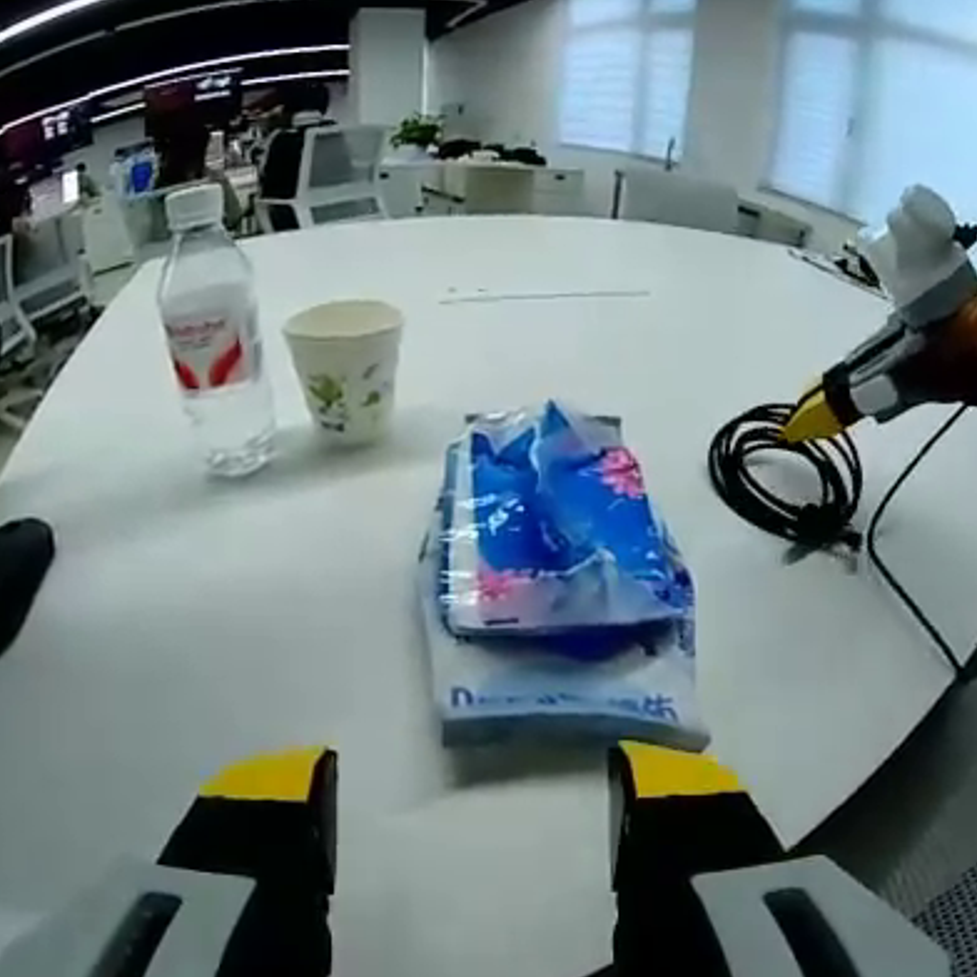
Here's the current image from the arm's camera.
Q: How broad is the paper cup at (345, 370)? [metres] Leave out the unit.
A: 0.059
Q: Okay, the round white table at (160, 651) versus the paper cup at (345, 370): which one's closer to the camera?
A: round white table
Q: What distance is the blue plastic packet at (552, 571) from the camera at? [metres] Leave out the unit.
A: 0.221
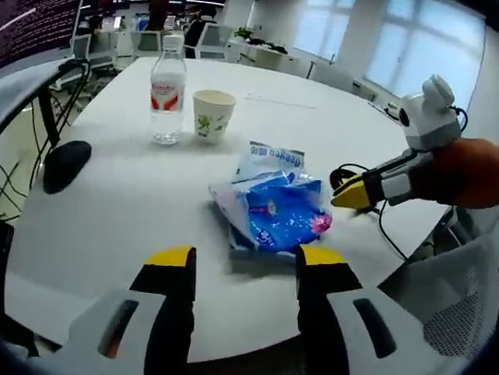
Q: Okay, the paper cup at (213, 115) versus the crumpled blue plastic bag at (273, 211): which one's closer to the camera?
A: crumpled blue plastic bag
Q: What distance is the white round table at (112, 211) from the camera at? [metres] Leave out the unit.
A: 0.186
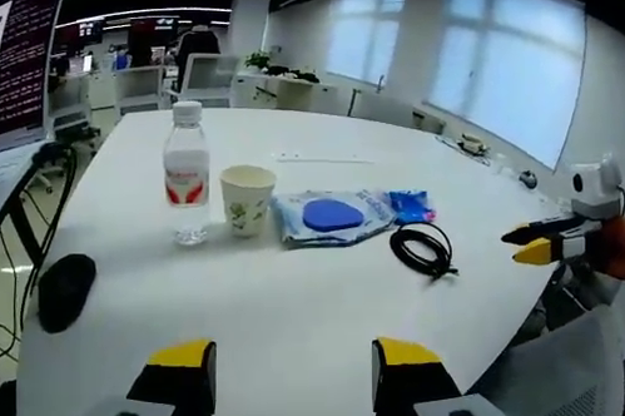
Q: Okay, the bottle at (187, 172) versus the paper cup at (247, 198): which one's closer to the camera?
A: bottle
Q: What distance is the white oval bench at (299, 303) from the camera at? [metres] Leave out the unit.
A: 0.281
